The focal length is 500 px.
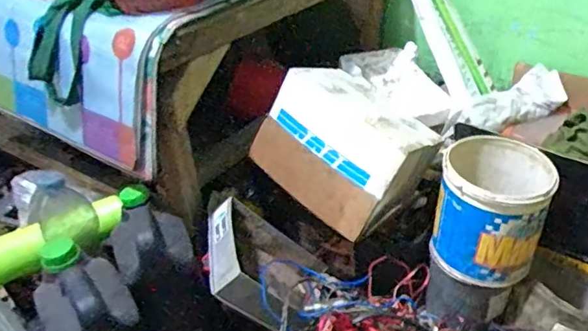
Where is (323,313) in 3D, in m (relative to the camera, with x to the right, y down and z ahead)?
(0.051, 0.237, 0.826)

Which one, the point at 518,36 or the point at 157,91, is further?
the point at 518,36

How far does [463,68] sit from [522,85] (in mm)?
140

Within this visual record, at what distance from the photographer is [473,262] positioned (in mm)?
807

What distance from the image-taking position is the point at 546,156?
815 millimetres

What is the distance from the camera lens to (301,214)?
3.597ft

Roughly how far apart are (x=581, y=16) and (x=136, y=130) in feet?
2.955

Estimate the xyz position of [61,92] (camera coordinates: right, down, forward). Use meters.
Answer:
(-0.369, -0.120, 0.844)

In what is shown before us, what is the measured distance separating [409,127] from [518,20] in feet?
1.401

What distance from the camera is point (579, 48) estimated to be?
100.7cm

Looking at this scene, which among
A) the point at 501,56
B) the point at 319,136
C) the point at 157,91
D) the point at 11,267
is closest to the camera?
the point at 157,91

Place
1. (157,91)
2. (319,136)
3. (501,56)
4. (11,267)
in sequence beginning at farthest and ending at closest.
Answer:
(501,56) > (11,267) > (319,136) > (157,91)

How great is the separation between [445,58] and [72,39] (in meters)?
0.755

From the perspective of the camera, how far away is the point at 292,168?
2.923ft

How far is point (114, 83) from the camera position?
82.2 cm

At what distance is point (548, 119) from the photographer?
1.047 m

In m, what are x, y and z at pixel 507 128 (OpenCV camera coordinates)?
(0.462, -0.080, 1.043)

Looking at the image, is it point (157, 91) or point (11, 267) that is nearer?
point (157, 91)

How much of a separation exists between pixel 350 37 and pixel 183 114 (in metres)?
0.526

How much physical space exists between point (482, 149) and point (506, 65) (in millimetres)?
436

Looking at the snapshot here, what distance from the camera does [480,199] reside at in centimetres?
72.7

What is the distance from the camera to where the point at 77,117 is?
2.857 feet

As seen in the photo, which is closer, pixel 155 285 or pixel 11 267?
pixel 155 285
